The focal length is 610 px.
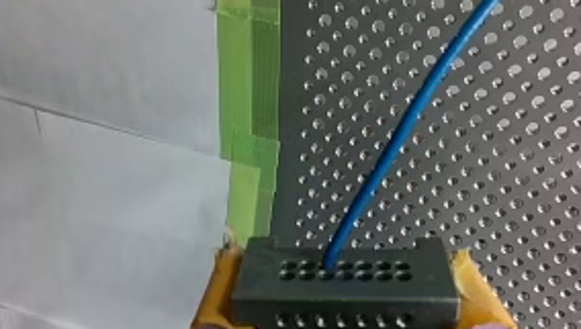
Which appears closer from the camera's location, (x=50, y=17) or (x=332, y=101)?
(x=332, y=101)

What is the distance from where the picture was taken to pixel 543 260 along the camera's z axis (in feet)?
1.544

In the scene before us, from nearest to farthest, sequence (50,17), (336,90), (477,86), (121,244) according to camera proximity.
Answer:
1. (477,86)
2. (336,90)
3. (50,17)
4. (121,244)

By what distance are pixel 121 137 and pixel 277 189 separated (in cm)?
14.6

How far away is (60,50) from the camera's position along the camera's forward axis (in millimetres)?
541

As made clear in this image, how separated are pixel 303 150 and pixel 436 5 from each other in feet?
0.500

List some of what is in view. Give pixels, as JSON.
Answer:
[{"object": "cable", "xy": [422, 95]}, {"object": "connector", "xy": [348, 280]}]

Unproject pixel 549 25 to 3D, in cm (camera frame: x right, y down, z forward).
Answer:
(17.6, -9.5, 41.1)

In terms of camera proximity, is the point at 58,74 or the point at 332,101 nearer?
the point at 332,101

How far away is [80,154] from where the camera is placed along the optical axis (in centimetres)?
57.5

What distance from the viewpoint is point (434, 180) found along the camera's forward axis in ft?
1.557

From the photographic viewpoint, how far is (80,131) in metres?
0.564

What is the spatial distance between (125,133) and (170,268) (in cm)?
13.5

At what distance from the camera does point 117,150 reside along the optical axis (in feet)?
1.832

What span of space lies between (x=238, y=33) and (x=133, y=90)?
0.362 feet

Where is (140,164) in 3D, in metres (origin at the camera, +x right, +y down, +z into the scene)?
(-0.132, 0.000, 0.556)

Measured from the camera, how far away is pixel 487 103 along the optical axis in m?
0.441

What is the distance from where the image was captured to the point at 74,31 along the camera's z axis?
20.83 inches
